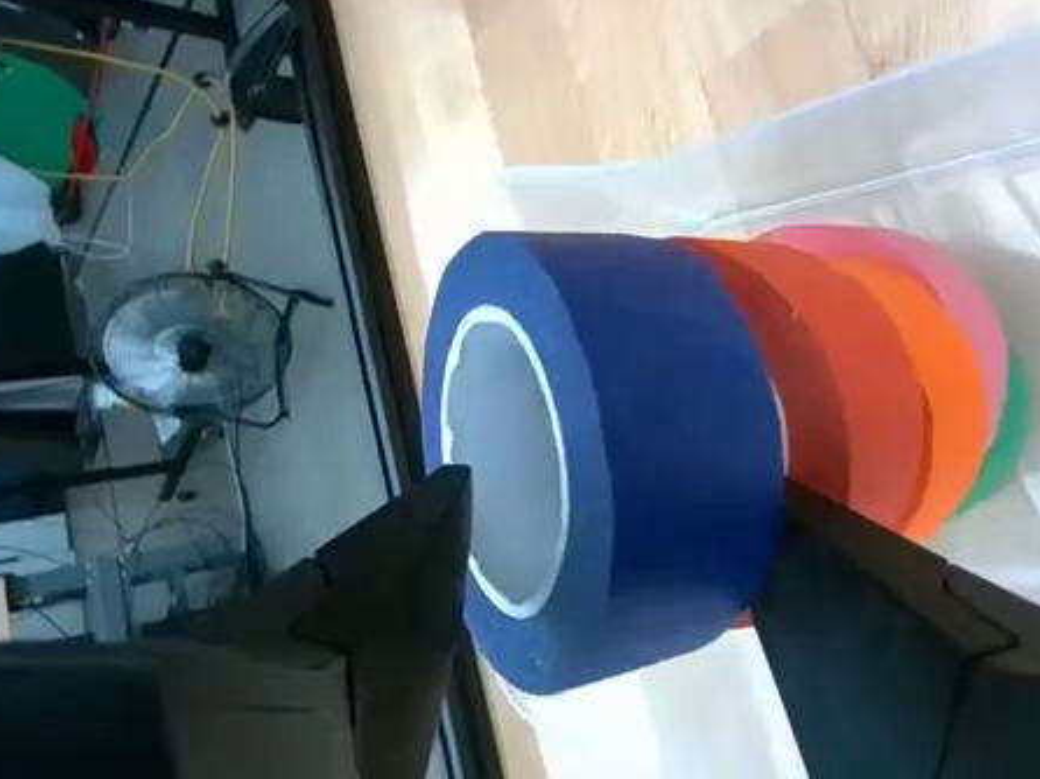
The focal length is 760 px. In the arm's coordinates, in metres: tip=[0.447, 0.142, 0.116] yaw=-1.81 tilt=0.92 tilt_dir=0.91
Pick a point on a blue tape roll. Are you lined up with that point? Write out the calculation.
Blue tape roll: at (593, 476)
Going straight down, the gripper lands at: (601, 498)
Offset right in the image ~ 0.019 m
Offset up in the image ~ 0.008 m
Image right, in the arm's axes = (cos(yaw), sin(yaw)) = (cos(-1.81), sin(-1.81)) = (-0.237, -0.972)
Image up, in the arm's axes = (-sin(yaw), cos(yaw)) = (0.972, -0.237)
Move = offset right * image right + offset up * image up = 0.019 * (-0.237, -0.972) + 0.008 * (0.972, -0.237) = (0.003, -0.020) m
Target = tip + move = (0.447, 0.142) + (0.003, -0.020) = (0.450, 0.122) m
Distance to move = sqrt(0.003**2 + (-0.020)**2) = 0.02022 m
Lined up (within 0.02 m)? 0.02022 >= 0.02, so no
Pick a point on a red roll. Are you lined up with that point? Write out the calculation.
Red roll: at (856, 379)
Going straight down, the gripper lands at: (601, 498)
Offset right in the image ~ 0.024 m
Offset up in the image ~ 0.018 m
Image right, in the arm's axes = (cos(yaw), sin(yaw)) = (cos(-1.81), sin(-1.81)) = (-0.237, -0.972)
Image up, in the arm's axes = (-sin(yaw), cos(yaw)) = (0.972, -0.237)
Move = offset right * image right + offset up * image up = 0.024 * (-0.237, -0.972) + 0.018 * (0.972, -0.237) = (0.012, -0.028) m
Target = tip + move = (0.447, 0.142) + (0.012, -0.028) = (0.459, 0.114) m
Distance to move = sqrt(0.012**2 + (-0.028)**2) = 0.030 m
Lined up (within 0.02 m)? 0.030 >= 0.02, so no
